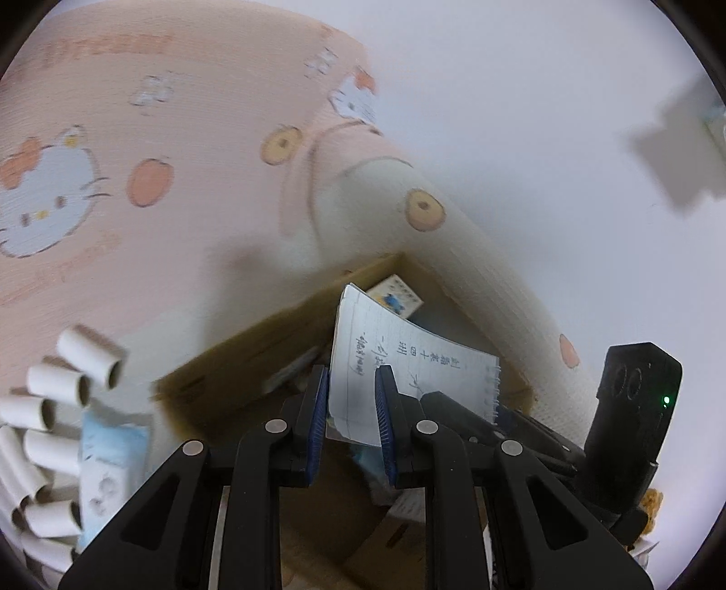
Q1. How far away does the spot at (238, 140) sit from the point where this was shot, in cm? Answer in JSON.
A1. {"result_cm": 32.4}

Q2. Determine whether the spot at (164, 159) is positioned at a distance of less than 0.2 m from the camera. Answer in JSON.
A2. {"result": false}

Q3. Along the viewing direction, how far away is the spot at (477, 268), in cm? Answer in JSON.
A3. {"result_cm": 29.6}

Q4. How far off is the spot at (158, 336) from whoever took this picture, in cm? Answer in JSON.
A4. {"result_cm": 30.7}

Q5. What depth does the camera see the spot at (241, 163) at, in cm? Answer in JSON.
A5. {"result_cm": 35.0}

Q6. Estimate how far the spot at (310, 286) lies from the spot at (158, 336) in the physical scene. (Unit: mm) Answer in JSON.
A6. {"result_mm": 247}

